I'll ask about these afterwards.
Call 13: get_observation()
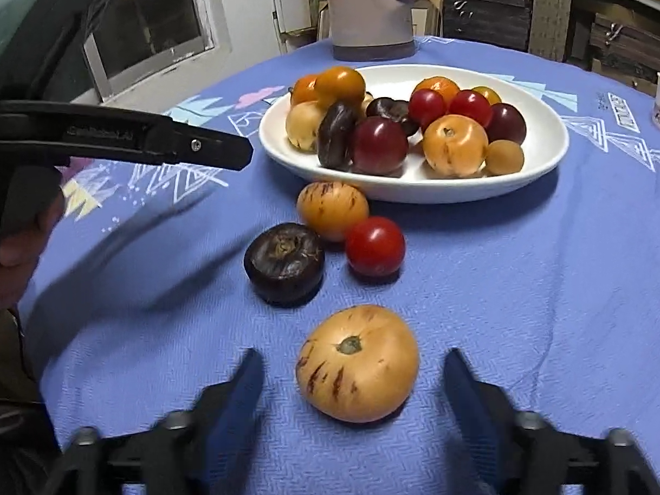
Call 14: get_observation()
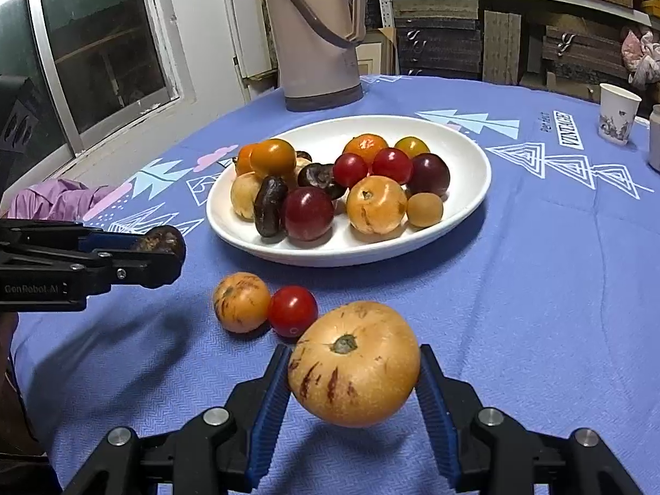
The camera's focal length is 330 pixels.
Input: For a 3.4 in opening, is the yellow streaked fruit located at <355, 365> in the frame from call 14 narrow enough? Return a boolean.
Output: true
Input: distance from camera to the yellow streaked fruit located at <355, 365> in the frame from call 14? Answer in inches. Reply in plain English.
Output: The depth is 4 in.
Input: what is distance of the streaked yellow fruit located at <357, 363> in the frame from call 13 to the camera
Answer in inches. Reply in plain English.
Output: The streaked yellow fruit located at <357, 363> in the frame from call 13 sits about 4 in away.
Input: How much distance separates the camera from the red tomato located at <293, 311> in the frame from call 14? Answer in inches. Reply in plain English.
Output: Close to 7 in.
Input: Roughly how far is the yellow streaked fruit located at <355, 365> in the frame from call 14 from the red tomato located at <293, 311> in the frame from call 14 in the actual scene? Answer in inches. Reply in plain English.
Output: Roughly 4 in in a straight line.
